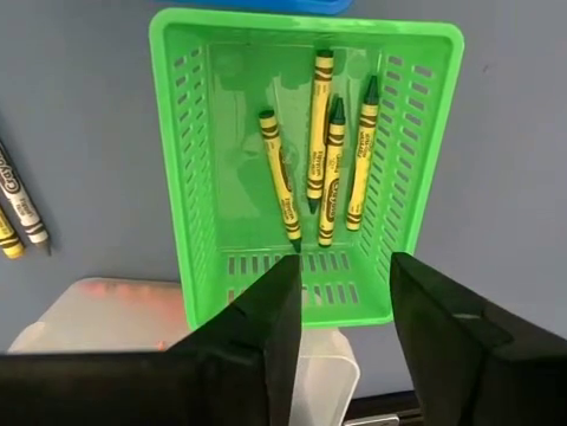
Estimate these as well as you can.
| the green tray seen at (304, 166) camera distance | 217mm |
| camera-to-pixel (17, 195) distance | 207mm |
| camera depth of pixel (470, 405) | 62mm |
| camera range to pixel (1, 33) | 175mm |
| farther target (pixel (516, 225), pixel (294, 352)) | Pixel (516, 225) |
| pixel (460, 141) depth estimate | 220mm |
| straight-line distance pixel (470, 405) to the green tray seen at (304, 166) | 167mm |
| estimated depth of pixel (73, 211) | 221mm |
